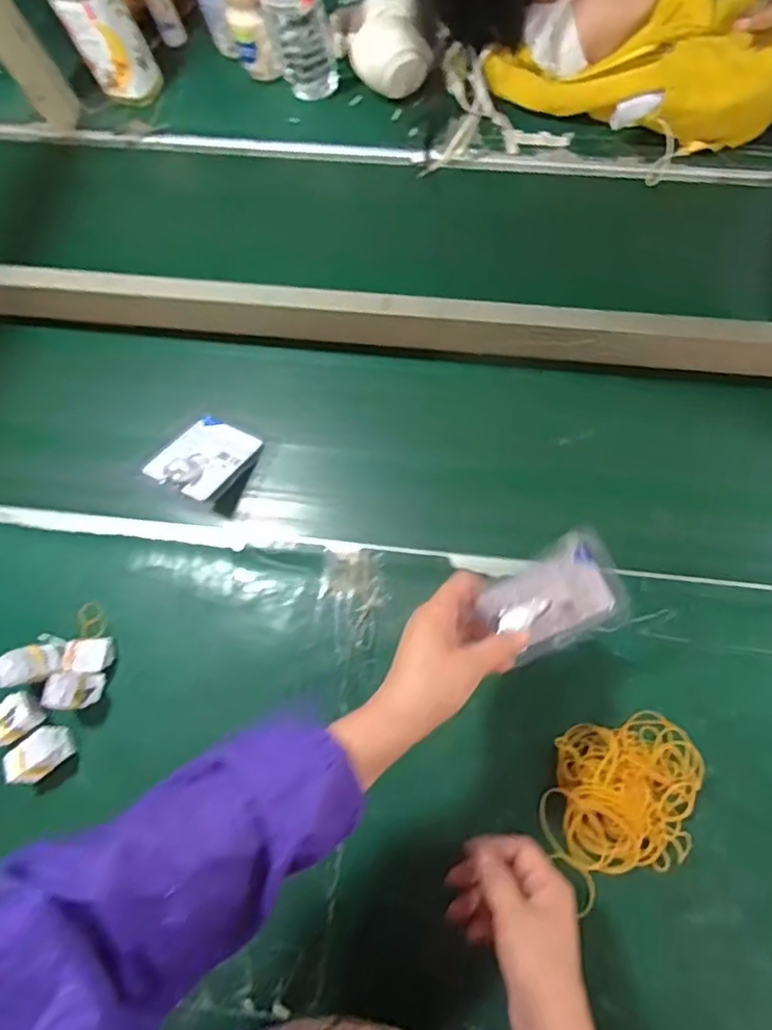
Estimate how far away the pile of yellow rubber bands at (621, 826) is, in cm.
48.7
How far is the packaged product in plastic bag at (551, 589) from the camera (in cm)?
45.6
